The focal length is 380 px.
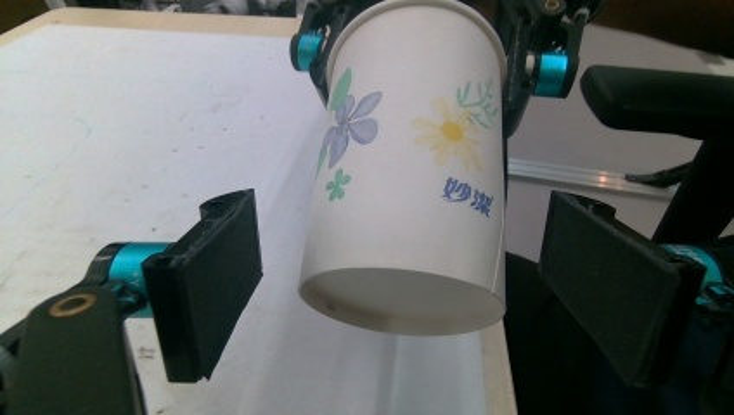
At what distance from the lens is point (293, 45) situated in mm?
159

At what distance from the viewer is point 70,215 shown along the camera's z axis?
0.798 feet

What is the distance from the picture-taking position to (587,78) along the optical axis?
328 millimetres

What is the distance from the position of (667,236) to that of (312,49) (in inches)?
16.69

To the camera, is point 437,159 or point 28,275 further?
point 28,275

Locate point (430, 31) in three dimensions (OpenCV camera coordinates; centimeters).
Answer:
(1.6, -4.5, 9.5)

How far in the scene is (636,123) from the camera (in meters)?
0.296

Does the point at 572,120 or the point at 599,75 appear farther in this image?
the point at 572,120

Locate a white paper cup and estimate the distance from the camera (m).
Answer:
[407, 173], 0.078 m

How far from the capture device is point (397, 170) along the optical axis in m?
0.079

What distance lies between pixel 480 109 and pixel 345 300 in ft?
0.181

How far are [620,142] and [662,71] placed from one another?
1135 mm

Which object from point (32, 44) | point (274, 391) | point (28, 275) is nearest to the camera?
point (274, 391)

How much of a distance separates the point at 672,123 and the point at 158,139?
0.410 meters

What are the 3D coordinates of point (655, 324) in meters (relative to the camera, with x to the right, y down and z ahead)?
(0.049, 0.020, 0.064)

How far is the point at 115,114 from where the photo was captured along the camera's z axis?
326mm

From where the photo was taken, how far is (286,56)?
412 mm

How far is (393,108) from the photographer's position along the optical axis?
0.281 ft
